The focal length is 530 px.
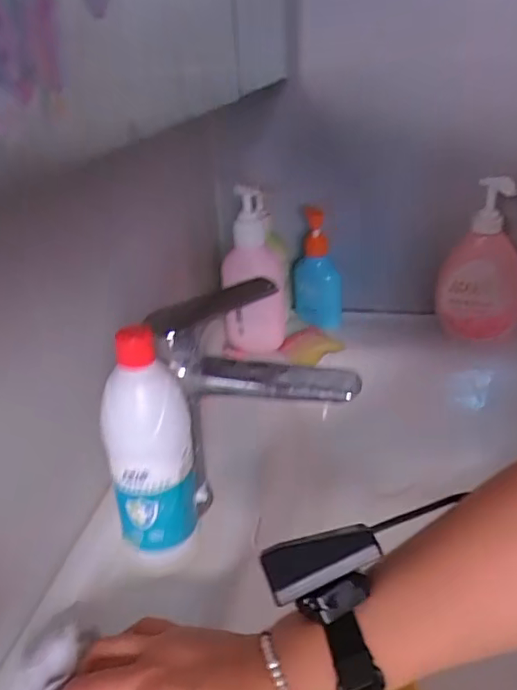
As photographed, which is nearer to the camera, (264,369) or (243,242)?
(264,369)

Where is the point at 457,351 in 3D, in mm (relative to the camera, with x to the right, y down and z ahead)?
(272, 10, 730)

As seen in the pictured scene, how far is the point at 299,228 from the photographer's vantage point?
844mm

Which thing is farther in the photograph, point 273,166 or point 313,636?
point 273,166

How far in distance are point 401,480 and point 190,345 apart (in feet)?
1.428

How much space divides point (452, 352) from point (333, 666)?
1.679 feet

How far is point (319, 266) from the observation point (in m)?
0.753

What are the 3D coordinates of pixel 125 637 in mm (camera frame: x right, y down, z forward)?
(-85, 186, 340)

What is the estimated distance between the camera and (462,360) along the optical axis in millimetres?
723

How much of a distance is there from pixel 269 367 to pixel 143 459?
12.1 cm

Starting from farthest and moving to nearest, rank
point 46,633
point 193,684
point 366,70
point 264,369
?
point 366,70 > point 264,369 > point 46,633 > point 193,684

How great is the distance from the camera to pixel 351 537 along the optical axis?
320 millimetres

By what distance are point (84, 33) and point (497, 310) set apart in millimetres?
691

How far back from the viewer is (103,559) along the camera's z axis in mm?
443

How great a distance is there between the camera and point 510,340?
2.369ft

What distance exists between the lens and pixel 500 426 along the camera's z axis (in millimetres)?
705

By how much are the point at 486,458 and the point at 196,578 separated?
0.444 meters

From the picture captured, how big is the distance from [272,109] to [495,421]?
0.502m

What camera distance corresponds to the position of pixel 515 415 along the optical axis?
70.3 cm

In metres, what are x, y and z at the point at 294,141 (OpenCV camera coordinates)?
(0.053, -0.298, 0.782)

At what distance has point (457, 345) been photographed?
73.3cm

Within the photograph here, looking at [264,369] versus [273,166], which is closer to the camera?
[264,369]

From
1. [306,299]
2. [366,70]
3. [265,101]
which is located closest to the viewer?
[366,70]
